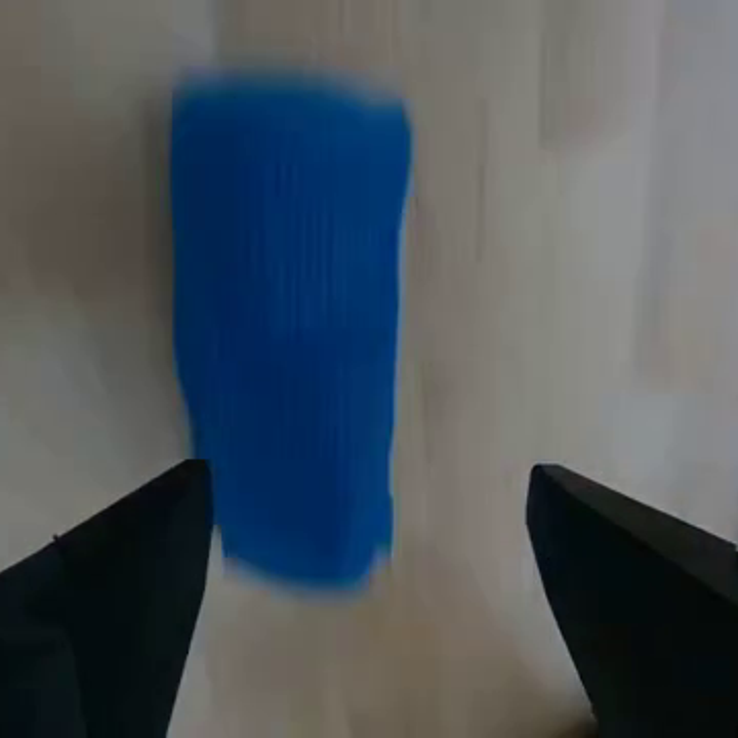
Input: how far ahead of the gripper tips is the roll along its axis
Answer in metres. No need to be exact. Tell me briefly.
Output: Roughly 0.03 m.
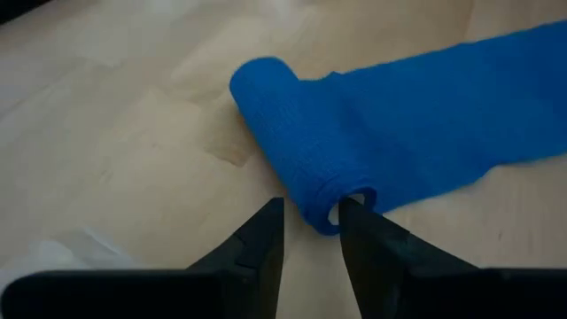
Input: how far ahead of the gripper tips is the small roll near x=288, y=124 along its axis
Answer in metres. No need to be exact. Tell me briefly.
Output: Roughly 0.03 m.
